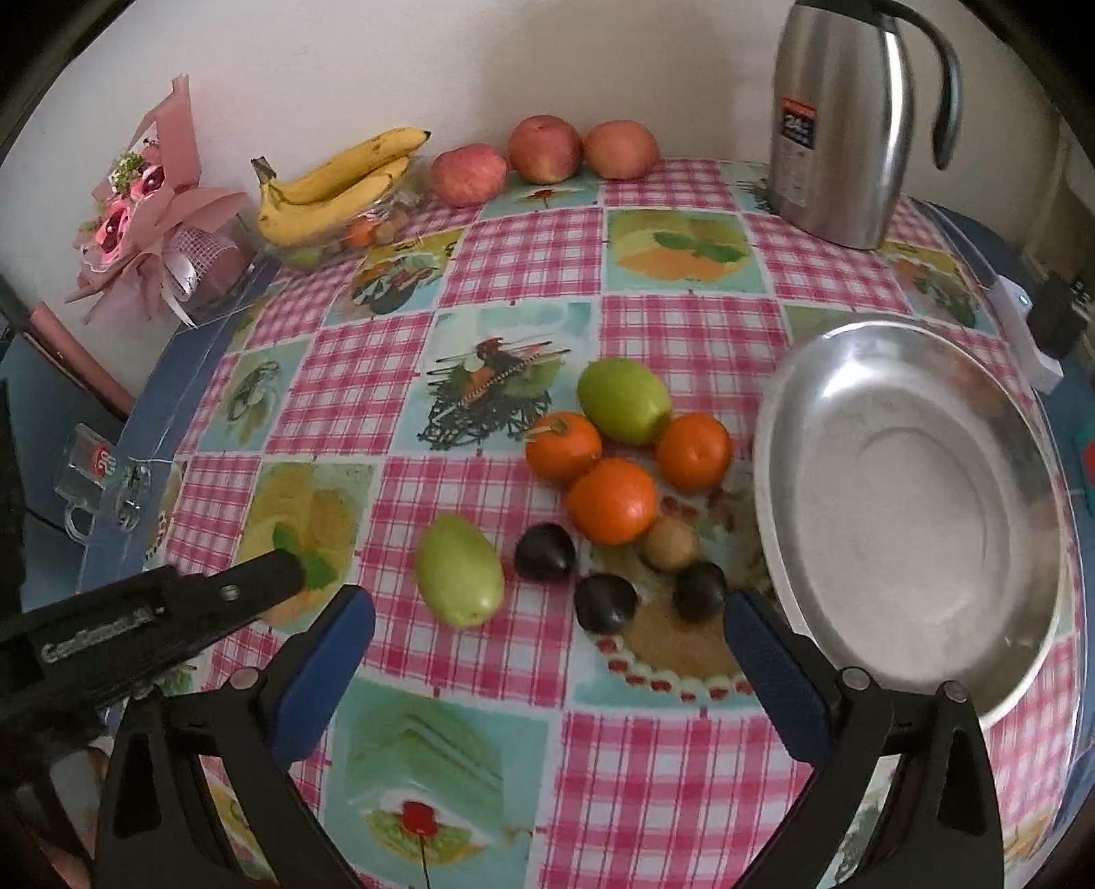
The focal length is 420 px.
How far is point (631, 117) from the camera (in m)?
0.324
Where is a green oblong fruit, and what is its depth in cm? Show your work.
Pixel: (629, 405)
Opposite edges: (596, 427), (651, 372)
Span in the image = sqrt((651 - 596)^2 + (427 - 372)^2) = 78 px
Real span: about 3.8 cm
Depth = focal length * real span / span in the image = 420 * 3.8 / 78 = 20.5 cm
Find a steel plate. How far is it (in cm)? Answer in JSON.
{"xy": [857, 421], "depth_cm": 19.1}
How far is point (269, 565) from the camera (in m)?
0.124
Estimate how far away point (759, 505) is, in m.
0.156
